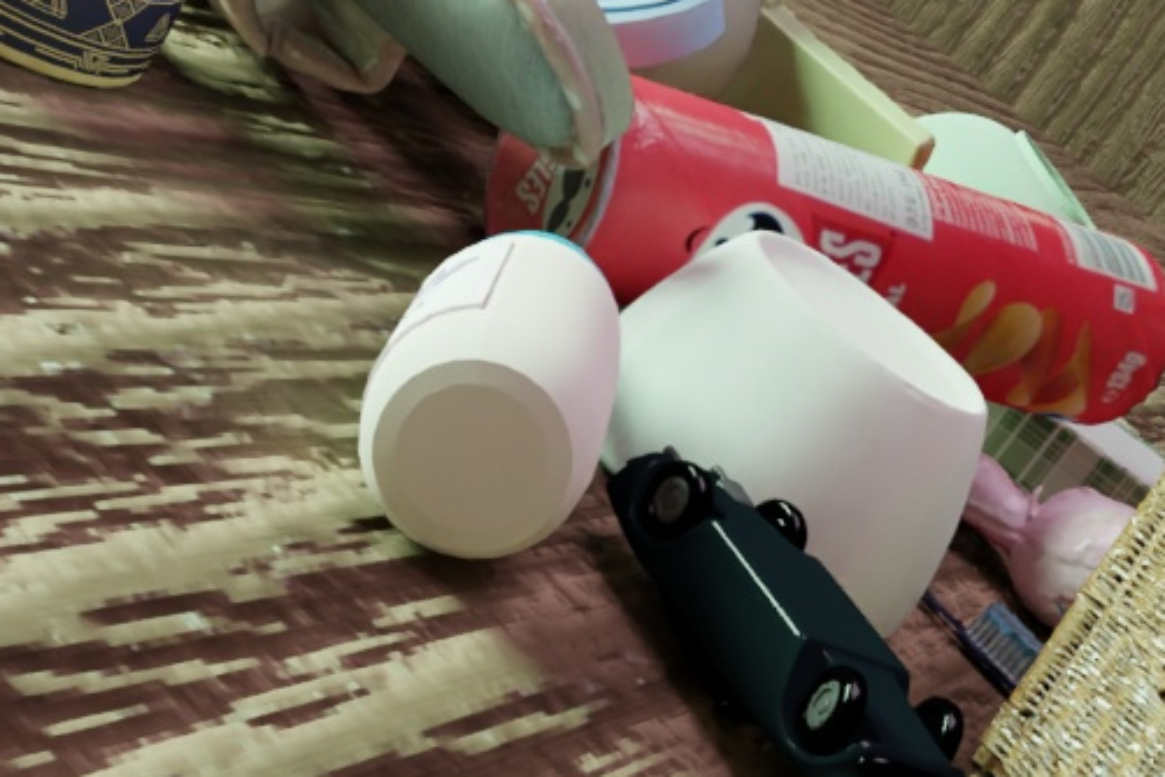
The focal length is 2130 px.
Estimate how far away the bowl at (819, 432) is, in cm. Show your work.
Edge pixels: (620, 311), (960, 519)
True span ~ 10.9 cm
Apparent span = sqrt((960 - 620)**2 + (519 - 311)**2) = 399 px
Distance = focal length * true span / apparent span = 2130 * 10.9 / 399 = 58.2 cm
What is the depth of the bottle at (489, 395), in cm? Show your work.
Edge pixels: (491, 236), (491, 559)
True span ~ 7.5 cm
Apparent span = 559 - 236 = 323 px
Distance = focal length * true span / apparent span = 2130 * 7.5 / 323 = 49.5 cm
